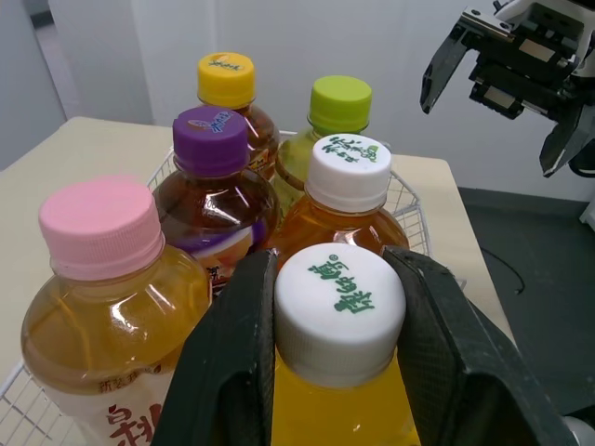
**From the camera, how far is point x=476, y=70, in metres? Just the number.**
0.213

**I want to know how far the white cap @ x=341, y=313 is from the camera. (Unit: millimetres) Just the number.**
77

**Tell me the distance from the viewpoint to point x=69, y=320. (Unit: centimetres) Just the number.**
11.7

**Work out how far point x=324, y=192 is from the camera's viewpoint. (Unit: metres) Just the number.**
0.120

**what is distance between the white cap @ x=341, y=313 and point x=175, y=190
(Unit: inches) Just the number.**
4.8

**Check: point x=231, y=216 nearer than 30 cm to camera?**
yes

